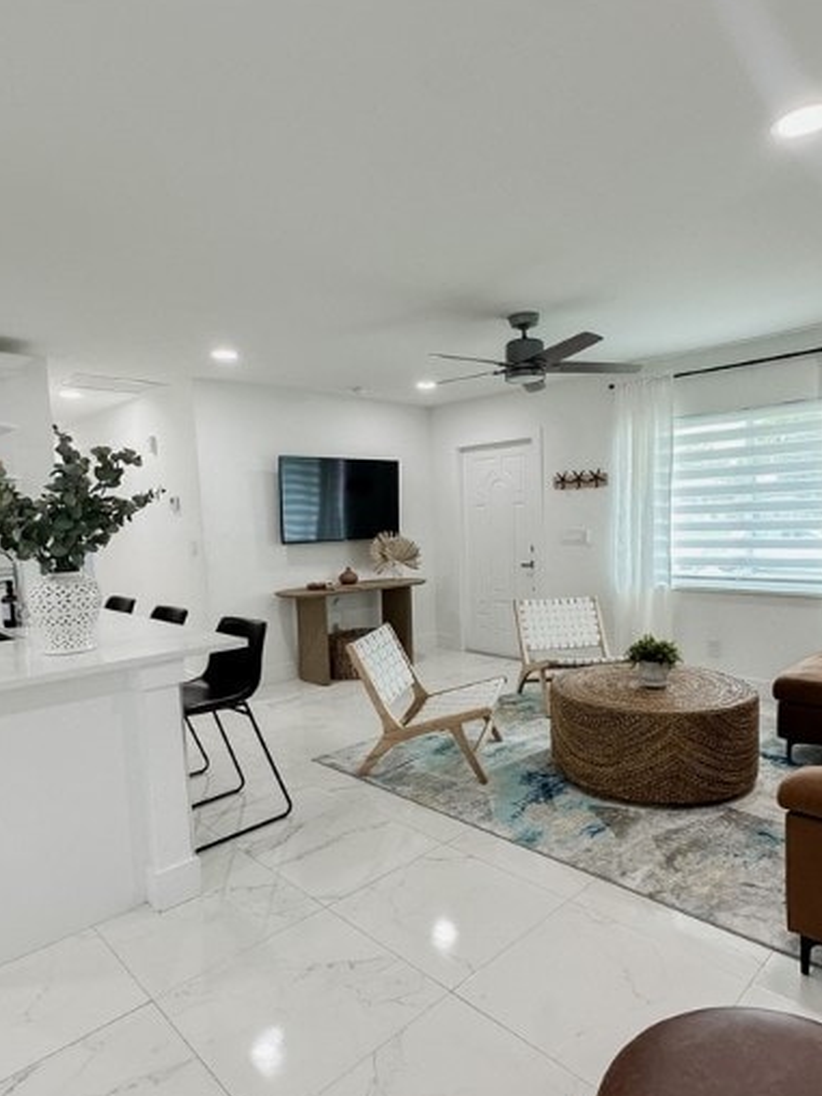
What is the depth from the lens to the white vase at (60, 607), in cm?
238.5
